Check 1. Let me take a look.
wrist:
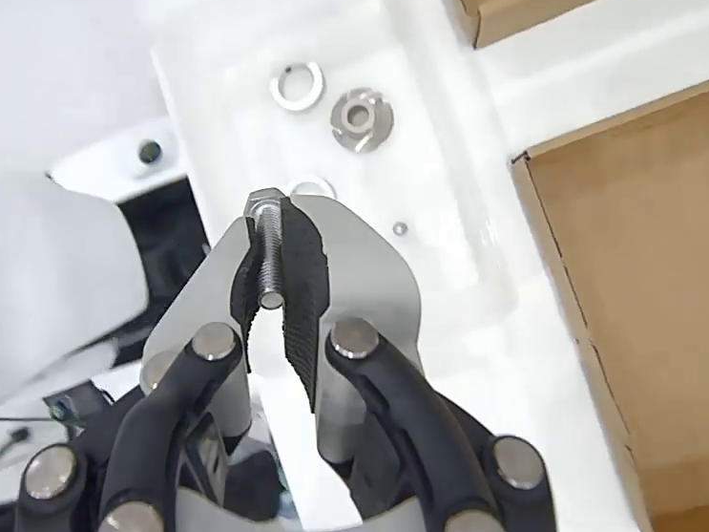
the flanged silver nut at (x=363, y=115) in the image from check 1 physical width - 5.5 cm
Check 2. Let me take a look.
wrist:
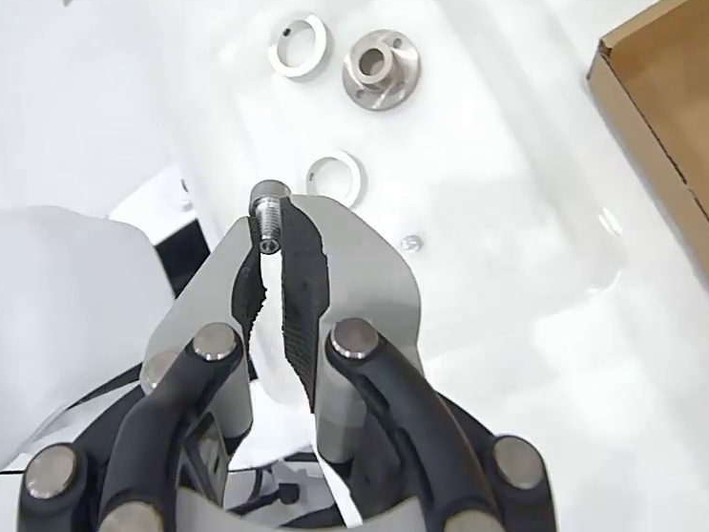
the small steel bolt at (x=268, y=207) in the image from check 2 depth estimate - 12.9 cm
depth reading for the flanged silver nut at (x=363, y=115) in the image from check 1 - 39.8 cm
